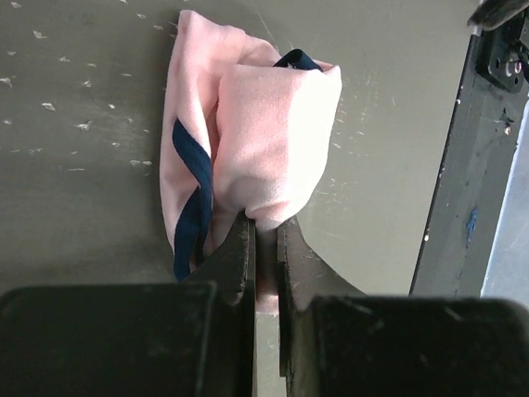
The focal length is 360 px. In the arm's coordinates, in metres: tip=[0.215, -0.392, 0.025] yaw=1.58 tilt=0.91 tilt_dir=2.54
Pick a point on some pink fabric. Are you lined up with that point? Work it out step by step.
Pink fabric: pixel (260, 118)
Spot straight below the gripper: (249, 214)
Gap right in the picture ≈ -0.018 m (measured parallel to the ground, though from here the point appears right of the landing spot)
Gap up in the picture ≈ 0.042 m
Picture right, in the arm's axes = (cos(yaw), sin(yaw)) = (cos(1.58), sin(1.58)) = (-0.009, 1.000)
Picture up, in the arm's axes = (-sin(yaw), cos(yaw)) = (-1.000, -0.009)
Move = gap right · picture right + gap up · picture up = -0.018 · (-0.009, 1.000) + 0.042 · (-1.000, -0.009) = (-0.042, -0.018) m
New position = tip + move = (0.215, -0.392) + (-0.042, -0.018) = (0.173, -0.410) m
Length of the move = √((-0.042)² + (-0.018)²) = 0.046 m
Lined up (within 0.02 m)? 0.046 ≥ 0.02, so no
